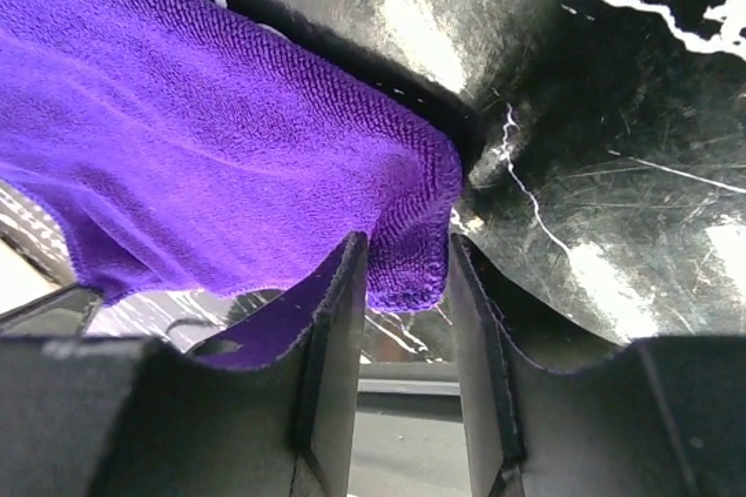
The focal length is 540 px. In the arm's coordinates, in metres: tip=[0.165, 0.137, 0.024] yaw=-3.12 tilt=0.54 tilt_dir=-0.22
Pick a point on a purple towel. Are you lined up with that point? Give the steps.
Purple towel: pixel (197, 153)
Where the gripper would land: (406, 246)
Offset right in the picture ≈ -0.087 m
Offset up in the picture ≈ -0.006 m, after correcting for the viewing angle (in raw pixels, the point is above the landing spot)
Picture right, in the arm's axes = (cos(yaw), sin(yaw)) = (cos(-3.12), sin(-3.12)) = (-1.000, -0.022)
Picture up, in the arm's axes = (-sin(yaw), cos(yaw)) = (0.022, -1.000)
Move = offset right · picture right + offset up · picture up = -0.087 · (-1.000, -0.022) + (-0.006) · (0.022, -1.000) = (0.087, 0.008) m
New position = tip + move = (0.165, 0.137) + (0.087, 0.008) = (0.252, 0.145) m
Length of the move = √(0.087² + 0.008²) = 0.087 m
Lined up (within 0.02 m)? 0.087 ≥ 0.02, so no
